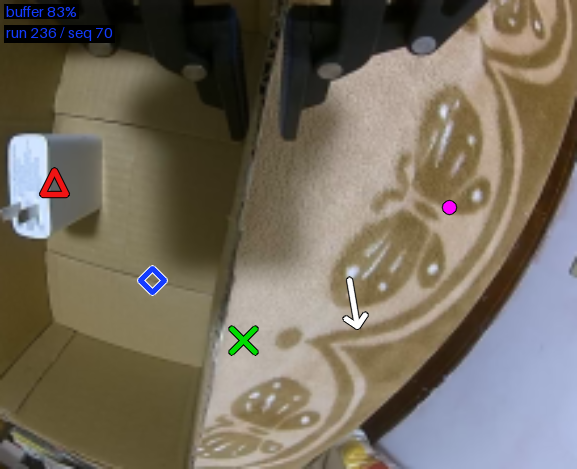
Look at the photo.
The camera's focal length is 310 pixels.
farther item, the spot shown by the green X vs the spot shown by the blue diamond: The spot shown by the green X
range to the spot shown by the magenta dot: 0.232 m
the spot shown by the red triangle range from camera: 0.108 m
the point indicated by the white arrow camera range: 0.257 m
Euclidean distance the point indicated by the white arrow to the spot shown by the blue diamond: 0.173 m
